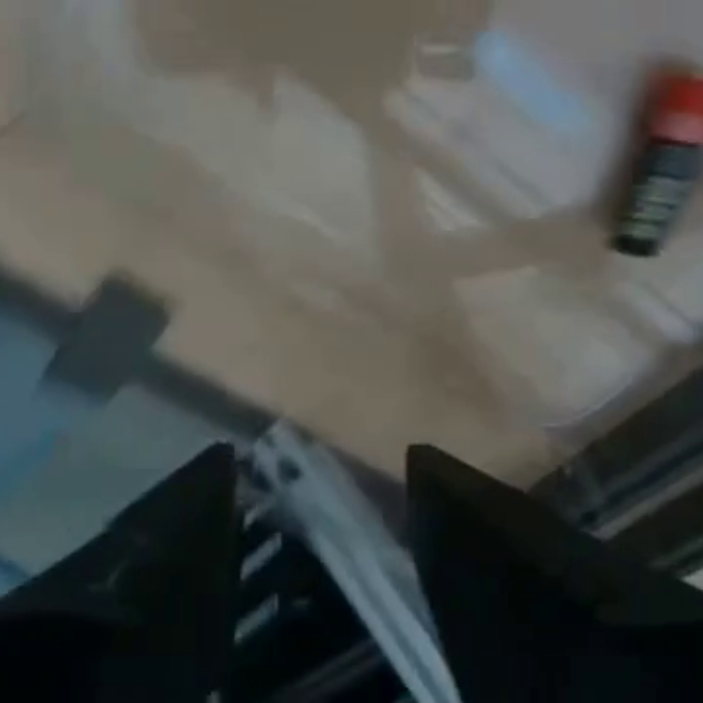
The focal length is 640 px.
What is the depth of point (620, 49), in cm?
15.9
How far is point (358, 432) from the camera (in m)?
0.248
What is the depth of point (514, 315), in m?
0.210
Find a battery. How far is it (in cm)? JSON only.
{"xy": [690, 108], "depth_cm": 16.2}
